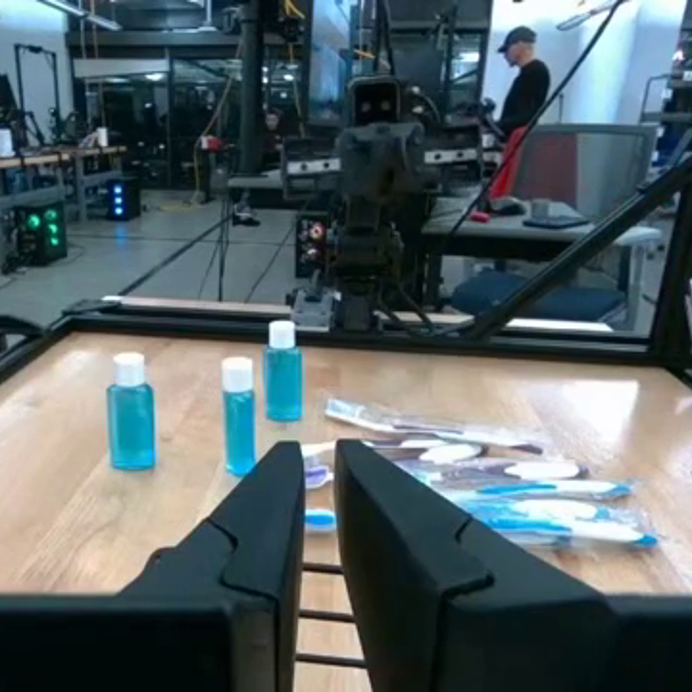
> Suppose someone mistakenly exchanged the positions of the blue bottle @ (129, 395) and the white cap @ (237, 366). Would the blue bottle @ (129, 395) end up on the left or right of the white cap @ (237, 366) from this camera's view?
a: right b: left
a
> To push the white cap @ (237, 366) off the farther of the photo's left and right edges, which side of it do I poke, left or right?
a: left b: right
a
